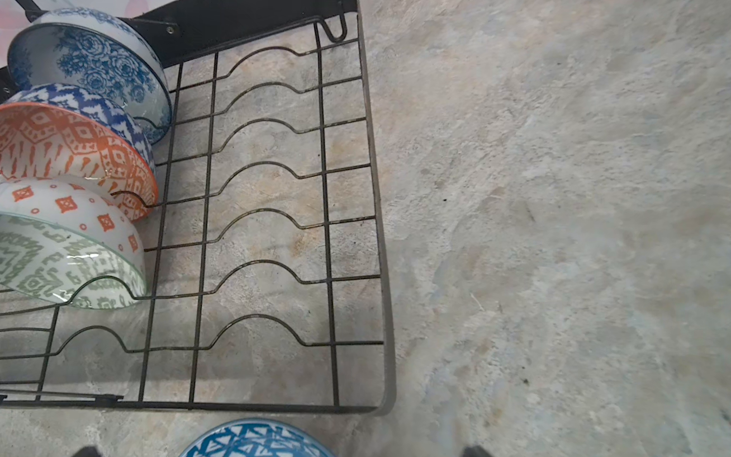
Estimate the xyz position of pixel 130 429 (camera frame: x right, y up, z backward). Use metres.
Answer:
(-0.163, -0.132, -0.225)

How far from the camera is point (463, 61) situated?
1.005 feet

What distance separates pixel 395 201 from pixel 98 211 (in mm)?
189

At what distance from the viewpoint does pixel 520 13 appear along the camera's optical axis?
0.316m

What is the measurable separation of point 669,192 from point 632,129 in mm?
41

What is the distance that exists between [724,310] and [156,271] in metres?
0.323

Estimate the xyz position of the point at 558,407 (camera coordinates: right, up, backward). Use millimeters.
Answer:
(94, -87, -213)

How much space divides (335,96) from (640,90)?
0.631 feet

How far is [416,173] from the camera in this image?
0.905 feet

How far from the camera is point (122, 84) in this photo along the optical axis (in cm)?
28.8

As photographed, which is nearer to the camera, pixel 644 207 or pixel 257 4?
pixel 644 207

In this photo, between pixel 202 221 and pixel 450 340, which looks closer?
pixel 450 340

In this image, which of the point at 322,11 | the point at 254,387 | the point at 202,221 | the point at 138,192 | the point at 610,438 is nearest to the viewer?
the point at 610,438

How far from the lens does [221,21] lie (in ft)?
0.988

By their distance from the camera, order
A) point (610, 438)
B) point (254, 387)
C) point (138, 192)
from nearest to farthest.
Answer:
point (610, 438) < point (254, 387) < point (138, 192)

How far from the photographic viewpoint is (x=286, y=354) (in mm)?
235

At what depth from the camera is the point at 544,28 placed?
0.306 meters

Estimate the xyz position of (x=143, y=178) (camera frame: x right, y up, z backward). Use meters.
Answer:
(-0.160, 0.034, -0.245)

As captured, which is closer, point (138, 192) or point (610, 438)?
point (610, 438)

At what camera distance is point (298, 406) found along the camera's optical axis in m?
0.201

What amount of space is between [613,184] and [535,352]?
0.103 meters

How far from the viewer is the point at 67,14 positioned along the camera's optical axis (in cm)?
22.6

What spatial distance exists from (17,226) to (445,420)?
30.6 cm
